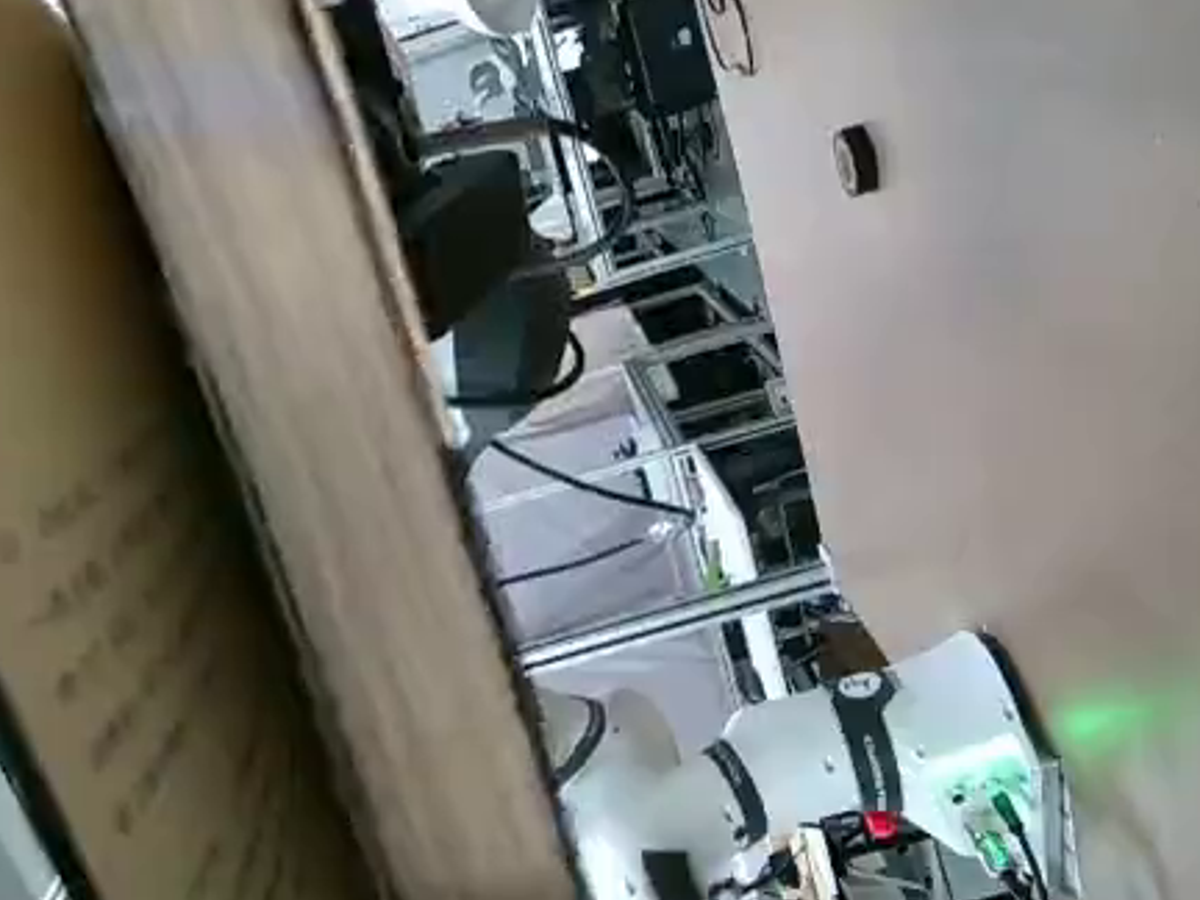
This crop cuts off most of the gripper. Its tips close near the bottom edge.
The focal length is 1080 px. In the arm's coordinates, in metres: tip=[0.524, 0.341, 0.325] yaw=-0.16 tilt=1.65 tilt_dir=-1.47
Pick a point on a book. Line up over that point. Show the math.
Book: at (143, 431)
Going straight down, the gripper lands at: (430, 881)
Gap right in the picture ≈ -0.071 m
Gap up in the picture ≈ -0.018 m (measured parallel to the ground, though from here the point appears above the landing spot)
Picture right, in the arm's axes = (cos(yaw), sin(yaw)) = (cos(-0.16), sin(-0.16)) = (0.987, -0.159)
Picture up, in the arm's axes = (-sin(yaw), cos(yaw)) = (0.159, 0.987)
Move = gap right × picture right + gap up × picture up = -0.071 × (0.987, -0.159) + (-0.018) × (0.159, 0.987) = (-0.073, -0.006) m
Goal = tip + move = (0.524, 0.341) + (-0.073, -0.006) = (0.451, 0.335) m
Length of the move = √((-0.073)² + (-0.006)²) = 0.073 m
Already lined up (within 0.02 m)? 0.073 ≥ 0.02, so no
